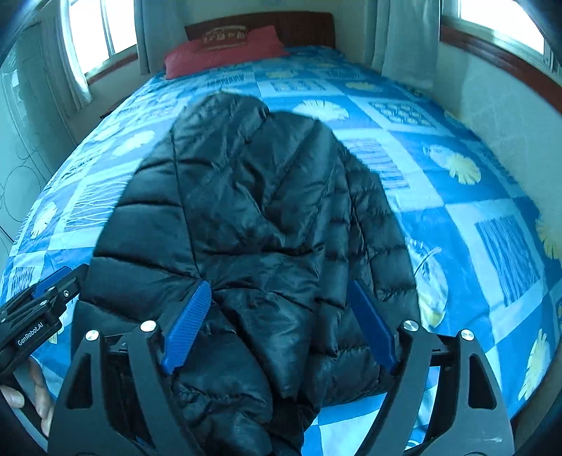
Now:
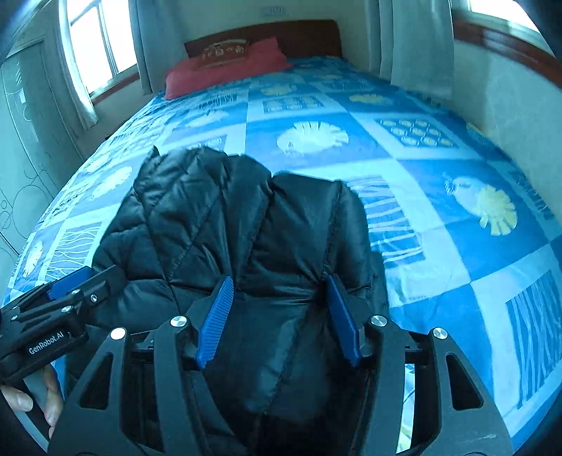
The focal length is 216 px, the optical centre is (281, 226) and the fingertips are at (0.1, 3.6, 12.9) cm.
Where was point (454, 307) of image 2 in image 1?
[435, 217]
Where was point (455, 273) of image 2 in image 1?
[431, 197]
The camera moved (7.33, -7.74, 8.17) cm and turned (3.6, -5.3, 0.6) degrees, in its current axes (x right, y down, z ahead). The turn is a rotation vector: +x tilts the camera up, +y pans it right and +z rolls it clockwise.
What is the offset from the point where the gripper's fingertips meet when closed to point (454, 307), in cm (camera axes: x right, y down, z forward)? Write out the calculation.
In image 1: (435, 217)
Lens distortion: too large to triangulate
Estimated depth ≈ 14.6 cm
Right of the camera ≈ 16.6 cm
Down from the camera ≈ 7.8 cm
Offset = (right, down, depth) − fingertips = (16.6, 7.8, 14.6) − (0.1, 3.6, 12.9) = (16.5, 4.2, 1.7) cm
Between the fingers? no
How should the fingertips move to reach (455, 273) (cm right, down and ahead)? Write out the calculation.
In image 1: (431, 197)
Lens distortion: too large to triangulate
Estimated depth ≈ 16.6 cm
Right of the camera ≈ 18.0 cm
Down from the camera ≈ 4.9 cm
Offset = (right, down, depth) − fingertips = (18.0, 4.9, 16.6) − (0.1, 3.6, 12.9) = (17.9, 1.3, 3.7) cm
Between the fingers? no
